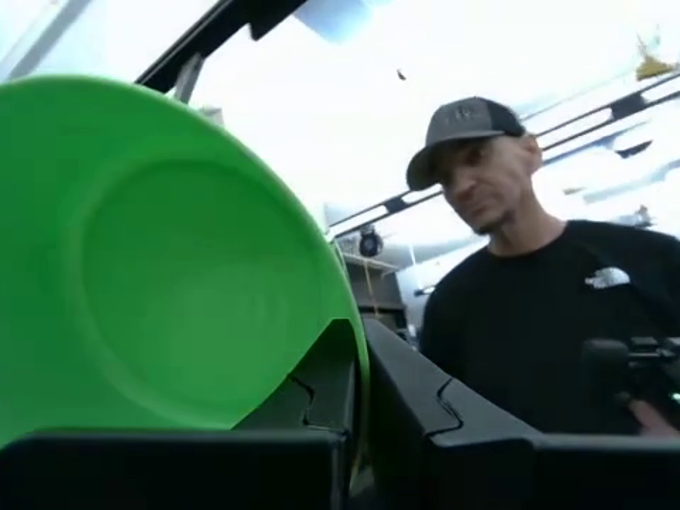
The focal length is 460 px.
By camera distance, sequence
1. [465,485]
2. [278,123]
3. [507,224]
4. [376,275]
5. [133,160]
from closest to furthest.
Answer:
[465,485] → [133,160] → [507,224] → [278,123] → [376,275]

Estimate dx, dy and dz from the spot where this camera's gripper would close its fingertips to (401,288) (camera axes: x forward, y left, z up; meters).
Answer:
(4.796, -0.639, -0.333)

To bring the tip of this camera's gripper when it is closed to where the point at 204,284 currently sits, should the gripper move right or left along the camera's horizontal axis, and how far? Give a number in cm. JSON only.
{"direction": "left", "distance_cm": 4.6}

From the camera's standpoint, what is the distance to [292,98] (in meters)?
2.952

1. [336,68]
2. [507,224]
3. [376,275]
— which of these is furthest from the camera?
[376,275]

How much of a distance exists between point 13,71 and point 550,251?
8.959ft

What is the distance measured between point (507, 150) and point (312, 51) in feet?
7.144

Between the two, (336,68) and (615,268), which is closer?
(615,268)

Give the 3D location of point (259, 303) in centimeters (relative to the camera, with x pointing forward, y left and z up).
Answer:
(14.1, 2.5, -1.5)

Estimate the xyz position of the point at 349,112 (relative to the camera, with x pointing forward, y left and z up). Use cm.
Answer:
(314.9, -5.8, 97.0)

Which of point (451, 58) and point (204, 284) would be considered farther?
point (451, 58)

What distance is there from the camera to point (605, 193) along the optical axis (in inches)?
175.15

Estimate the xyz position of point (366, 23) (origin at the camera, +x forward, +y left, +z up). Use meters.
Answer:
(2.331, -0.129, 1.169)

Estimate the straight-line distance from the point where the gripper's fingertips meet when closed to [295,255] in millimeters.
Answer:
36

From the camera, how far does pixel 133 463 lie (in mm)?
34

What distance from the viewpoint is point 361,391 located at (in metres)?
0.088

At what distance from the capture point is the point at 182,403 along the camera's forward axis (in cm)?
15.0

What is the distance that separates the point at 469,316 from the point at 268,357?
706 millimetres

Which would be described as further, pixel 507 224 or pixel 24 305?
pixel 507 224

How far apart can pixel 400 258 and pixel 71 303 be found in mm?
4813

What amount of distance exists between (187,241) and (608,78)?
12.334 feet

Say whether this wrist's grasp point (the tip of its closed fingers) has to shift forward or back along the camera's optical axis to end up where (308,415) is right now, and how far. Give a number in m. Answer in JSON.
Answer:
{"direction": "back", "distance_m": 0.048}

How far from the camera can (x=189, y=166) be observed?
0.434ft

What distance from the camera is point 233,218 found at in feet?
0.449

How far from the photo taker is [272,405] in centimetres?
6.4

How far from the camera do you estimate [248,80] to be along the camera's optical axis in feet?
9.112

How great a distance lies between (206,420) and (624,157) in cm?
484.0
